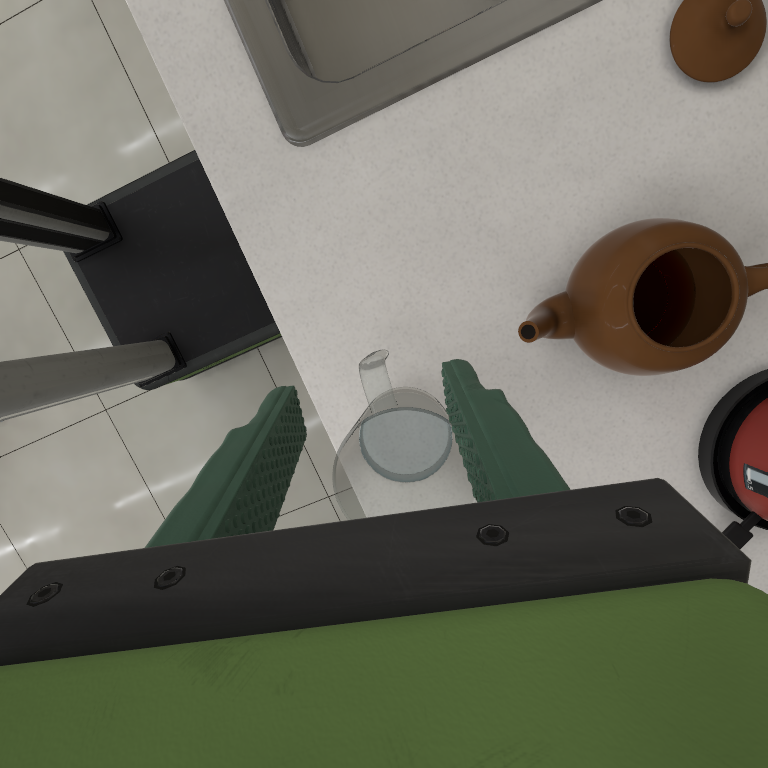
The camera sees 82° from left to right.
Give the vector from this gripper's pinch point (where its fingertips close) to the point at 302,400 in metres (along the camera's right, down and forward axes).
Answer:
(-0.261, 0.047, 1.251)

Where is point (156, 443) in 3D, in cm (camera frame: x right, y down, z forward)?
(-76.7, 20.1, 148.5)

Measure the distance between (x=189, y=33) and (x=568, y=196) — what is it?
0.413 m

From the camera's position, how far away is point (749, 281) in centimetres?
36.0

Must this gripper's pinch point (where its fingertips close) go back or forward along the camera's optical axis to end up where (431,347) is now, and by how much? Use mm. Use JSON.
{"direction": "forward", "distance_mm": 296}

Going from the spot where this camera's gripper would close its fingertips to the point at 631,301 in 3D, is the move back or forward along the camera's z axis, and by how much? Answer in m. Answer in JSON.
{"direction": "forward", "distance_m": 0.166}

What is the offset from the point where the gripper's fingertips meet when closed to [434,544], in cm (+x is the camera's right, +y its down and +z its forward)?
(1.2, 1.8, -11.9)

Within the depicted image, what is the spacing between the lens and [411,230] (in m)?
0.462

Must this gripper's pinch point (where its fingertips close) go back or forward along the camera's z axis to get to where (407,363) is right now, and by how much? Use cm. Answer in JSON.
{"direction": "forward", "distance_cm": 30.0}

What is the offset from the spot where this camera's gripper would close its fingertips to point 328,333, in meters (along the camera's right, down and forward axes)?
(-0.056, -0.062, 0.299)

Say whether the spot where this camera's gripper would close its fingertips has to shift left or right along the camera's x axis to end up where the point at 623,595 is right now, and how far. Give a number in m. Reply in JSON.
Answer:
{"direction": "right", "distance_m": 0.034}

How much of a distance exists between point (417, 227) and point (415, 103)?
119 mm

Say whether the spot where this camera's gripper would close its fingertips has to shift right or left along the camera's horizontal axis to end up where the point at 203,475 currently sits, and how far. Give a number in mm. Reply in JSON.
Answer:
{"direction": "left", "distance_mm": 45}

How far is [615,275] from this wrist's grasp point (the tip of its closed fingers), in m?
0.276

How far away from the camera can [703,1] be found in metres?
0.400

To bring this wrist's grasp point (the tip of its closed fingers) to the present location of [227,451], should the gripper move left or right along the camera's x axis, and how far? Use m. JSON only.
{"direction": "left", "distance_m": 0.042}

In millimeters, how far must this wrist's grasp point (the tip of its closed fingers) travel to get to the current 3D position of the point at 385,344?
302

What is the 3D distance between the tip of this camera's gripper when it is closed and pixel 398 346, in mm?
302

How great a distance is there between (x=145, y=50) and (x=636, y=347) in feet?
5.209

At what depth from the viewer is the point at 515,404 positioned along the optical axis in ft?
1.602
